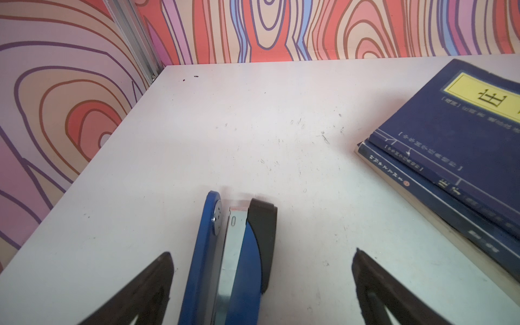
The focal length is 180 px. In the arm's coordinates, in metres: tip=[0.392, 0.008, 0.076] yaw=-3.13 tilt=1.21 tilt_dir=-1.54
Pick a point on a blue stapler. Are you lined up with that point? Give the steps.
Blue stapler: pixel (224, 267)
Spot straight below the gripper: (263, 280)
Gap right in the picture: about -0.028 m
Gap up in the picture: about 0.008 m
Picture right, in the arm's axes = (cos(yaw), sin(yaw)) = (cos(-3.13), sin(-3.13)) = (-1.000, -0.012)
Picture up, in the arm's axes = (-sin(yaw), cos(yaw)) = (0.012, -1.000)
Move = gap right * picture right + gap up * picture up = -0.028 * (-1.000, -0.012) + 0.008 * (0.012, -1.000) = (0.028, -0.008) m
New position = tip + move = (0.392, 0.008) + (0.028, -0.008) = (0.420, 0.000) m
Distance to move = sqrt(0.028^2 + (-0.008)^2) = 0.029 m
Lined up (within 0.02 m)? 0.029 >= 0.02, so no
